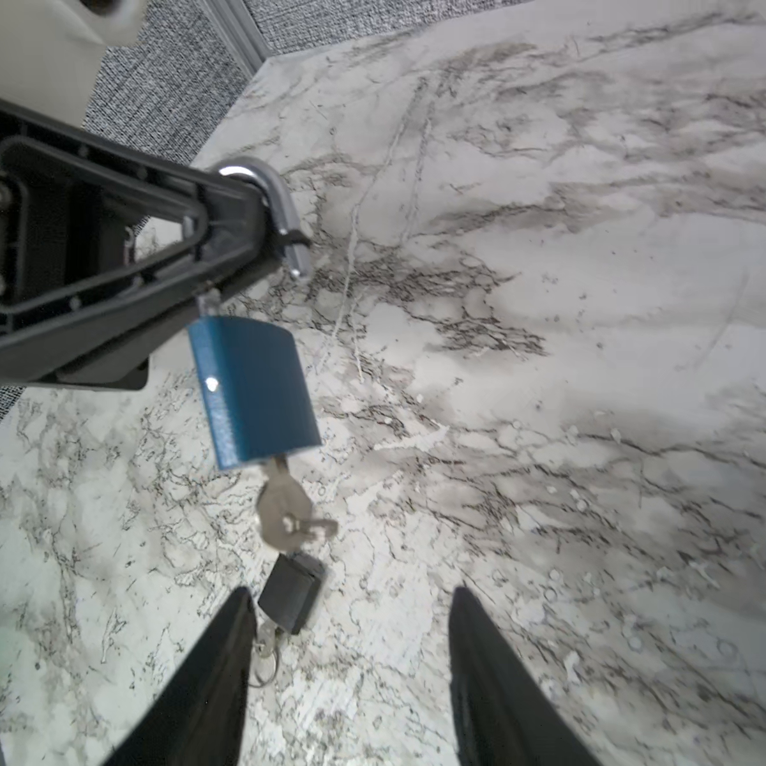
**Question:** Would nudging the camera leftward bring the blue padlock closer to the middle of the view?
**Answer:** Yes.

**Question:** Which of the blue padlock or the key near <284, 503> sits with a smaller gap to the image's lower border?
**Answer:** The key.

